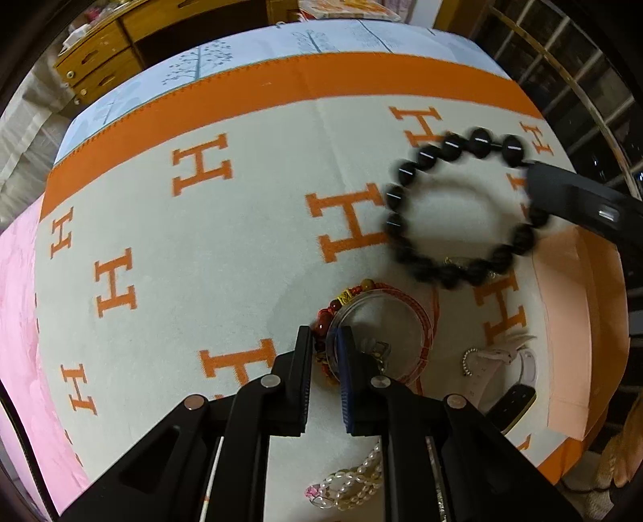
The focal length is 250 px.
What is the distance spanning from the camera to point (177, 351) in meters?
0.127

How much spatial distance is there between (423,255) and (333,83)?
0.161 metres

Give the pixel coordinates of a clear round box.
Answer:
(377, 321)

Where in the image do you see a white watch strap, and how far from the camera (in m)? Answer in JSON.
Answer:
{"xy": [502, 357], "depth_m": 0.108}

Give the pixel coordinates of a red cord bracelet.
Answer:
(321, 327)

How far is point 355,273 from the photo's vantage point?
138 mm

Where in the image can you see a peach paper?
[570,321]

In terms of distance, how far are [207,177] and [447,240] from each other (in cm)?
16.4

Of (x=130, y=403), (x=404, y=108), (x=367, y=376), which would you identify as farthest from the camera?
(x=404, y=108)

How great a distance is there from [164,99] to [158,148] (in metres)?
0.075

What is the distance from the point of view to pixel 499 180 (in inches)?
6.06

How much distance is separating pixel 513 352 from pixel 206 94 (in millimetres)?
306

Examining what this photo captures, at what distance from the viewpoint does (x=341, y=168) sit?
0.489 feet

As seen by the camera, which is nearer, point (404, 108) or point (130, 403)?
point (130, 403)

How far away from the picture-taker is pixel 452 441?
50mm

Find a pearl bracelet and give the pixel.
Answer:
[354, 485]

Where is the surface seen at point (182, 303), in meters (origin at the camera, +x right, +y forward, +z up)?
(-0.083, 0.132, -0.019)

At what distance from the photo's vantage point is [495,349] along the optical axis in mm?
126

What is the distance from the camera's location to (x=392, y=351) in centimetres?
13.1

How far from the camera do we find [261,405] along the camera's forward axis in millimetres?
66

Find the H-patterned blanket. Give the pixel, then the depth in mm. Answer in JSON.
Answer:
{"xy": [200, 249], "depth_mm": 138}

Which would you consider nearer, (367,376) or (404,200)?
(367,376)

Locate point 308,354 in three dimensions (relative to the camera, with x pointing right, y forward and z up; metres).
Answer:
(-0.005, 0.097, -0.034)
